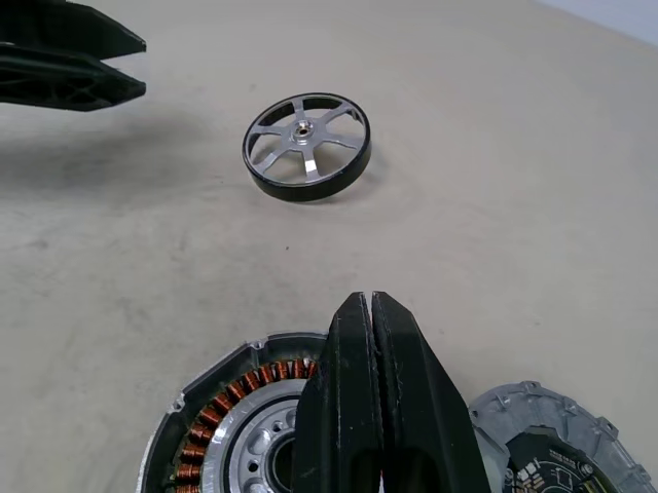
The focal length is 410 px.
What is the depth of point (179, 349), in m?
0.164
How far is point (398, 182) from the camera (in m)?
0.254
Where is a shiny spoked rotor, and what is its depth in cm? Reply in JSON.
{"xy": [309, 130], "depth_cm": 23.9}
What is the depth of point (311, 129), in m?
0.239
